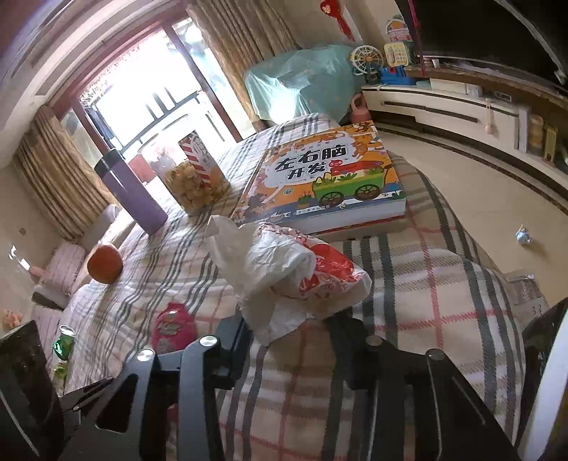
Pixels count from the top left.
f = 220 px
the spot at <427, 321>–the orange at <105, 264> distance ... 0.523 m
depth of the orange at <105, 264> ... 0.340 m
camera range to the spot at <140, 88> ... 2.209 m
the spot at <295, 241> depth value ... 0.091 m
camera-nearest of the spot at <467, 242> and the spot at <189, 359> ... the spot at <189, 359>
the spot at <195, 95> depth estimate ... 2.749 m
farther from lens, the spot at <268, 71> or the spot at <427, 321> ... the spot at <268, 71>
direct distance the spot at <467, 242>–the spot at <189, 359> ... 0.176 m
